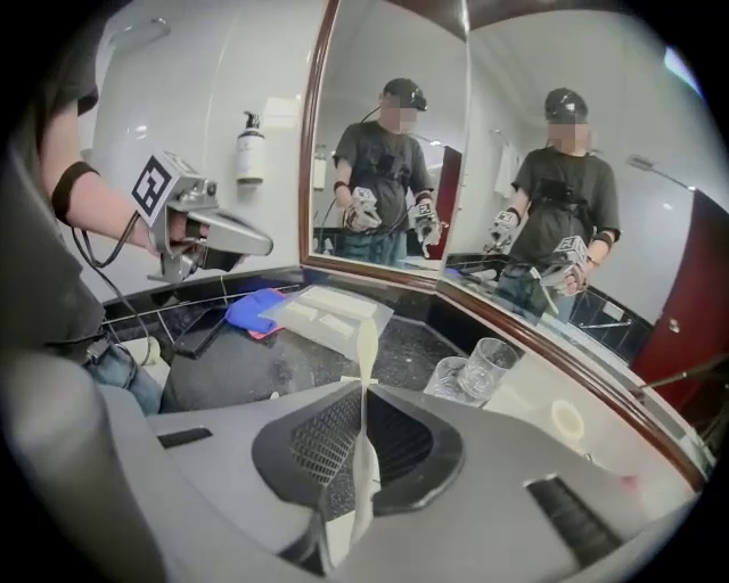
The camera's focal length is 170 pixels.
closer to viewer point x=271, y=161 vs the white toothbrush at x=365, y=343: white toothbrush at x=365, y=343
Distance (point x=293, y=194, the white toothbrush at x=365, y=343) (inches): 17.8
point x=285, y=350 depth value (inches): 12.8
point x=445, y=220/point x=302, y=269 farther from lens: point x=302, y=269
